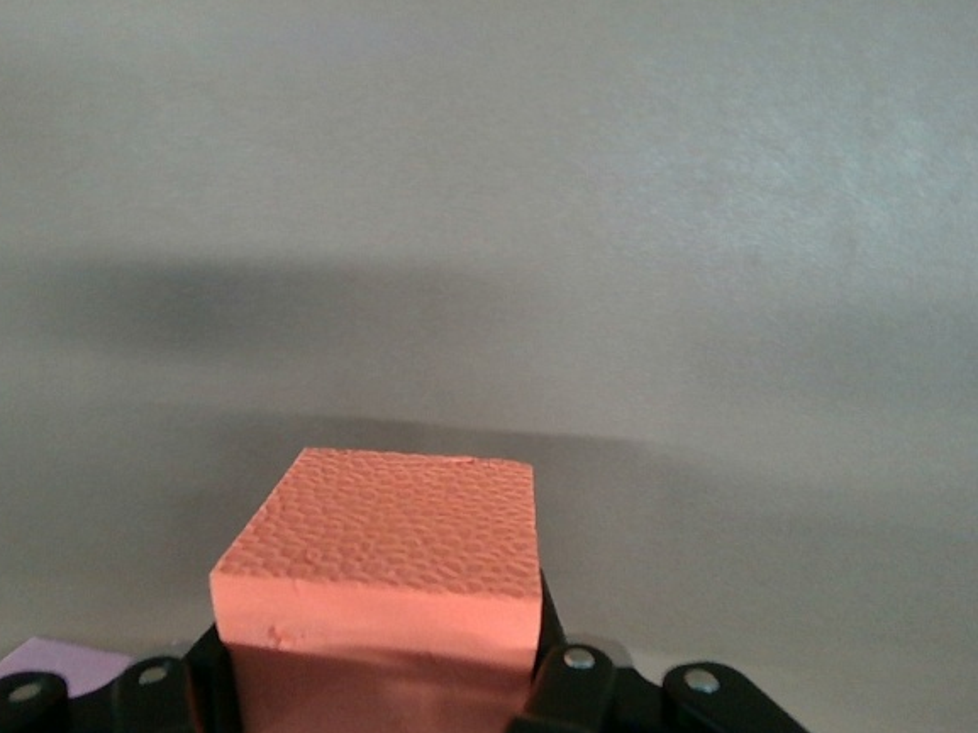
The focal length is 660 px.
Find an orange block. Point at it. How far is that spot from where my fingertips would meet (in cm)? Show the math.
Where the fingertips would meet: pixel (396, 594), depth: about 16.4 cm
Orange block: pixel (385, 598), depth: about 10.9 cm
Forward = object depth - fingertip depth = 10.9 - 16.4 = -5.5 cm
Right of the fingertips: about 0.2 cm
Down from the fingertips: about -1.9 cm
Straight-line distance = sqrt(forward^2 + right^2 + down^2) = sqrt((-5.5)^2 + 0.2^2 + (-1.9)^2) = 5.8 cm
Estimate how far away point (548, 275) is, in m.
0.209
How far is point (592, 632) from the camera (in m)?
0.229
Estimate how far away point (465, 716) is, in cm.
11.6
